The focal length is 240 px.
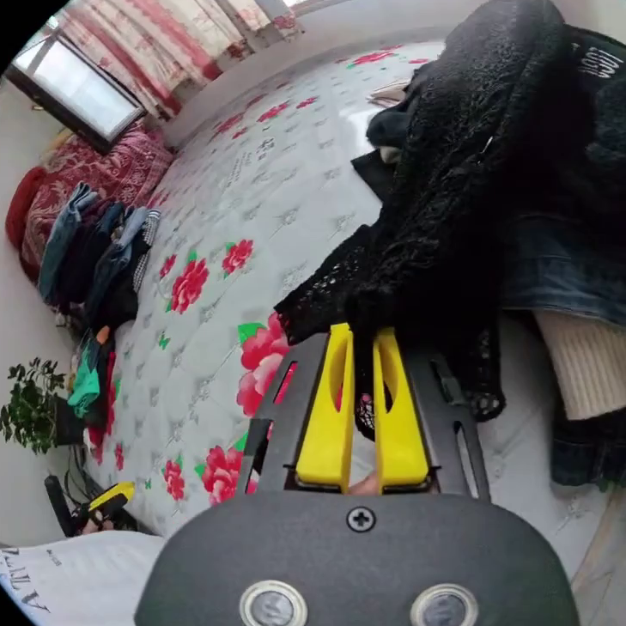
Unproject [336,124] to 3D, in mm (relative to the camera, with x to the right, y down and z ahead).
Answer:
(38, -468, 500)

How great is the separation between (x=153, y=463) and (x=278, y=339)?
1.328 feet

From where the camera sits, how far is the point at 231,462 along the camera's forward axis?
0.978 ft

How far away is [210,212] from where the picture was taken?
59.0cm

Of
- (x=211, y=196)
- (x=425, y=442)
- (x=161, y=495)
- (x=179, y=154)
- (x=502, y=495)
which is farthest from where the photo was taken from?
(x=179, y=154)

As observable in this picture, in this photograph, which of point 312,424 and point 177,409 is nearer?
point 312,424

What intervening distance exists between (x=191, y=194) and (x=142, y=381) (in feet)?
1.992

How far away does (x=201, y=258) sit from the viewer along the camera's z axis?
1.698 feet

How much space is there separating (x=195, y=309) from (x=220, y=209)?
273mm

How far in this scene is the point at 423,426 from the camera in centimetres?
6.5

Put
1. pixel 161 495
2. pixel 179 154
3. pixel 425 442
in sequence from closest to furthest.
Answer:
pixel 425 442 → pixel 161 495 → pixel 179 154

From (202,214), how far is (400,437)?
71.9 cm

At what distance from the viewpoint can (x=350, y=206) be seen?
0.359 metres

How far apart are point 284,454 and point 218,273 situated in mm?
447

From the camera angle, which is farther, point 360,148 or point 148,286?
point 148,286

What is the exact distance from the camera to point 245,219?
19.18 inches

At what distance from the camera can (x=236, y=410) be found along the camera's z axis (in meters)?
0.322

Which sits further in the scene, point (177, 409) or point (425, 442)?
point (177, 409)

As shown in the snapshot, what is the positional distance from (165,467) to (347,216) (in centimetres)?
55.7

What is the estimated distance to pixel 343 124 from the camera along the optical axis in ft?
1.595

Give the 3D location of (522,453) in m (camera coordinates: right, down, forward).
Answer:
(0.197, 0.134, 0.146)

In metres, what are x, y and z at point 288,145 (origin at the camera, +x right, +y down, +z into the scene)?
(-0.079, -0.435, 0.553)

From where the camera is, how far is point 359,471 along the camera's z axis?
21.6 cm
